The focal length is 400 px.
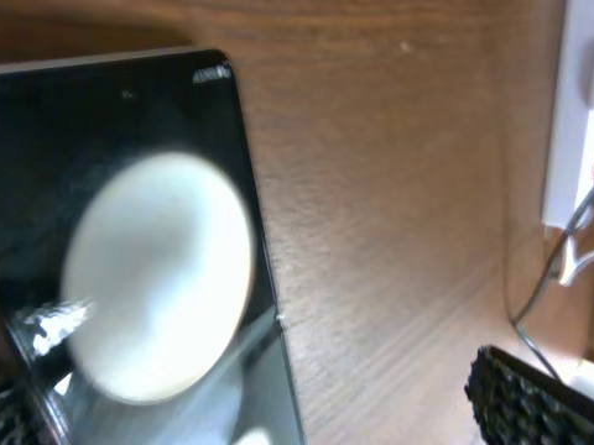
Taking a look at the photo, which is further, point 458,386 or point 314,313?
point 458,386

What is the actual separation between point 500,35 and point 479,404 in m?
0.219

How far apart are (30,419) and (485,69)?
253 millimetres

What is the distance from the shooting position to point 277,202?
0.444 feet

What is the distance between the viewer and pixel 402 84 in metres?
0.174

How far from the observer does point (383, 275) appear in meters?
0.189

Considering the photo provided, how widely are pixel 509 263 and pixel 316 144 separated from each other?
0.797 ft

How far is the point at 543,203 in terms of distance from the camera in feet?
1.157

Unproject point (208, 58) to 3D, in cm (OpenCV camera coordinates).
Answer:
(-2.1, -3.9, 9.5)

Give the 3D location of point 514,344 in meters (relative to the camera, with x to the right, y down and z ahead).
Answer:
(0.199, 0.112, 0.369)

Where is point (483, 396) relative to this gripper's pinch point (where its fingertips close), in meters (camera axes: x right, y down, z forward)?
(0.047, 0.008, 0.001)

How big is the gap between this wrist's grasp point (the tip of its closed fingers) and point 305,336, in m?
0.063

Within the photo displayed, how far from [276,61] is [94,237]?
7.7 cm

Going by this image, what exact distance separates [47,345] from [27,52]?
0.194 ft

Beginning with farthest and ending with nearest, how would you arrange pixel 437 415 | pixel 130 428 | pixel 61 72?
pixel 437 415
pixel 130 428
pixel 61 72

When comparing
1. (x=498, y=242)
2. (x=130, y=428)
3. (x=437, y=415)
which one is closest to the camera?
(x=130, y=428)

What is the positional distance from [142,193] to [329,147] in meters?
0.079

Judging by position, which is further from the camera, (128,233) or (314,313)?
(314,313)

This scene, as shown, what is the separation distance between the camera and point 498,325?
32.4cm

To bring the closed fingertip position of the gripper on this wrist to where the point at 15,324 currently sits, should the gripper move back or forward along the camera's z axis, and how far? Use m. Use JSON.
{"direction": "back", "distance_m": 0.021}

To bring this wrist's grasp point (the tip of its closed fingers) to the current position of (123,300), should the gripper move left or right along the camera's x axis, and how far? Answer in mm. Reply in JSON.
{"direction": "left", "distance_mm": 36}

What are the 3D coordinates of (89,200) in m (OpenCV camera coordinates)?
(-0.042, -0.004, 0.081)

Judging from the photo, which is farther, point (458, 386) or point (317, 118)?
point (458, 386)

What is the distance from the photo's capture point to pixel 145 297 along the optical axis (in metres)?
0.092

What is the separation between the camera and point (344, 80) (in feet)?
0.486

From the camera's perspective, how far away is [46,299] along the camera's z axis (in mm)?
77

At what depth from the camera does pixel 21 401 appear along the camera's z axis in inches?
2.70
